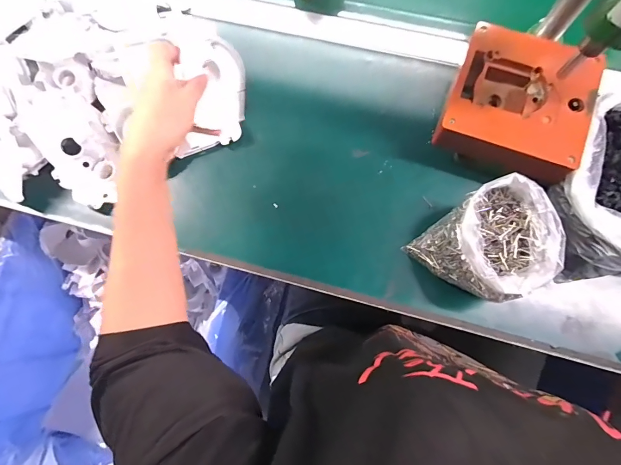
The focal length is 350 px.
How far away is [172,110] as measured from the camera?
31.0 centimetres

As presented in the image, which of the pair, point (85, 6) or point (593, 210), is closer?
point (593, 210)

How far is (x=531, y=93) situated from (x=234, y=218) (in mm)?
390

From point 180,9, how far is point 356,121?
315mm

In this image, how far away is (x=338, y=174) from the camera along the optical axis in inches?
17.95

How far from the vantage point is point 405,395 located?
243mm

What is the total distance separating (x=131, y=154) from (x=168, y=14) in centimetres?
34.1

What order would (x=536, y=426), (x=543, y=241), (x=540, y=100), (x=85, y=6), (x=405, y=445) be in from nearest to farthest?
1. (x=405, y=445)
2. (x=536, y=426)
3. (x=543, y=241)
4. (x=540, y=100)
5. (x=85, y=6)

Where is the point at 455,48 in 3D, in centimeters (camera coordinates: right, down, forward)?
(20.3, -25.8, 49.1)

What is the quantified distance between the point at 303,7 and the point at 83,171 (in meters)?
0.40

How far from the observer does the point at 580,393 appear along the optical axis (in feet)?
1.76

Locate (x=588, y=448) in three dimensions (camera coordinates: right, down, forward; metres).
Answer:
(0.189, 0.147, 0.238)

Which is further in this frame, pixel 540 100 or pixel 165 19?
pixel 165 19

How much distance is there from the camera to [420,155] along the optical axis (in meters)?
0.46

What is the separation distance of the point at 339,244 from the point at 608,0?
32.6cm

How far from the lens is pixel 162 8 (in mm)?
516

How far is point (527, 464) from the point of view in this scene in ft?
0.75

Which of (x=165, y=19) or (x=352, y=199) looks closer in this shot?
(x=352, y=199)

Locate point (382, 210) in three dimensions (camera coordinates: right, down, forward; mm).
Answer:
(92, -29, 447)

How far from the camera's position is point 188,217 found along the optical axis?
458 millimetres

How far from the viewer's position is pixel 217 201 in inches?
18.22

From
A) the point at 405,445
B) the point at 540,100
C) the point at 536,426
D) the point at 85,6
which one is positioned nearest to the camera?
the point at 405,445

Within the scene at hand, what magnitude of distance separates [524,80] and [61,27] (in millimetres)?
618
